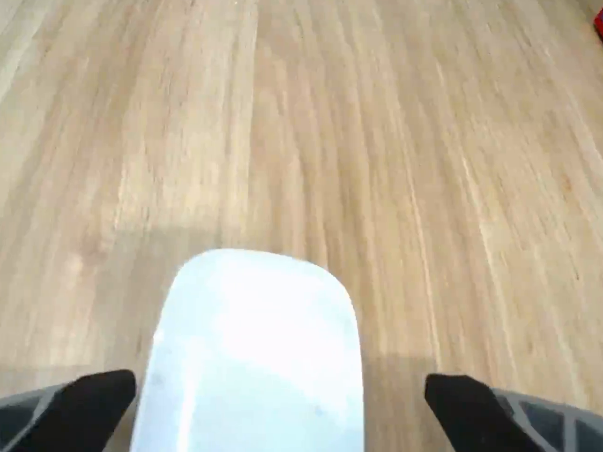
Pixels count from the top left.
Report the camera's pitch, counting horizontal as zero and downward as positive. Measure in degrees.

54

